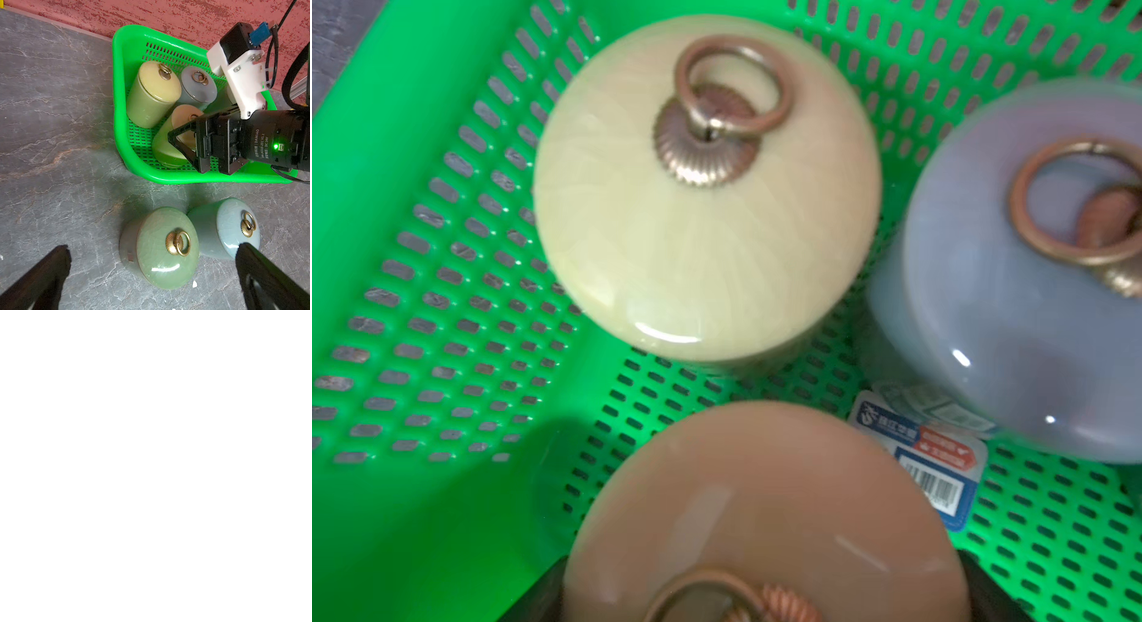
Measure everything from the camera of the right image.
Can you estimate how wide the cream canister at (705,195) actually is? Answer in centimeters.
Somewhere near 7.6 centimeters.
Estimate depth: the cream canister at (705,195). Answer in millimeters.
Looks like 82 millimeters.
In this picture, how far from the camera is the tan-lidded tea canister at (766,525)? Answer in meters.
It's 0.067 meters away.
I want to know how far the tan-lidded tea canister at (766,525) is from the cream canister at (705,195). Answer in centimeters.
5.9 centimeters
